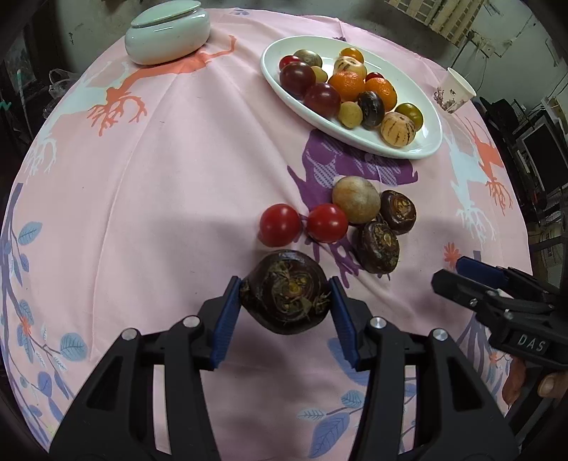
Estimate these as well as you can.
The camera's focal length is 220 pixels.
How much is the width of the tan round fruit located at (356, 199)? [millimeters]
42
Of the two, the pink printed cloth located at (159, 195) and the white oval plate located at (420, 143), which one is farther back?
white oval plate
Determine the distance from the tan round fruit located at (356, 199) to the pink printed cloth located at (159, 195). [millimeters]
157
